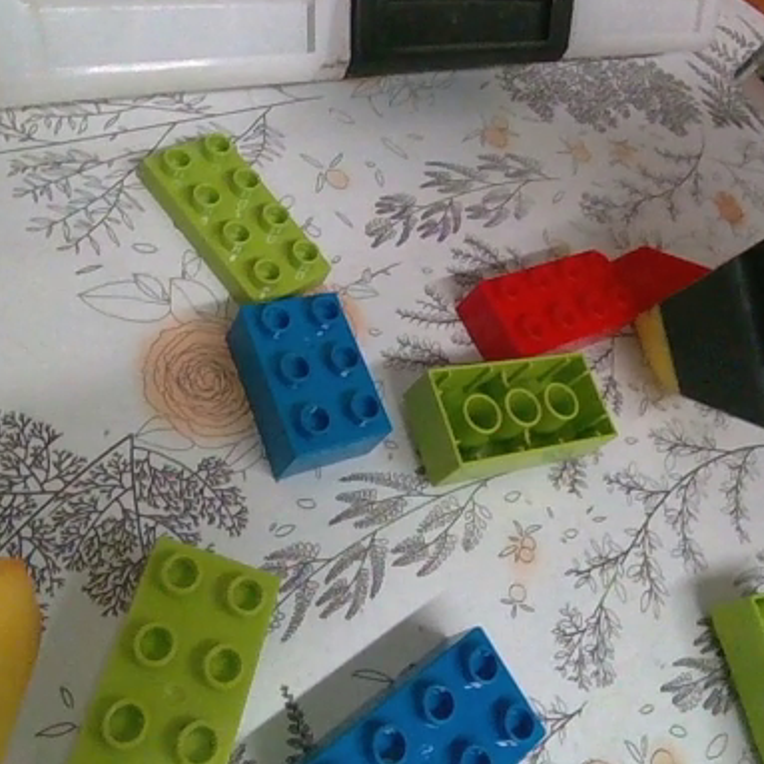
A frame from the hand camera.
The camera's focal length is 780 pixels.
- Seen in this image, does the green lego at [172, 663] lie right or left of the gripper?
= left
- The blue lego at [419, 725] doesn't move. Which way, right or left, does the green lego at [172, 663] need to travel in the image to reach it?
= right
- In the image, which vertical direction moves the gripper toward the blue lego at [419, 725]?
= down
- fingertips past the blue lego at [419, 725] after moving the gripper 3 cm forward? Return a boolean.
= False
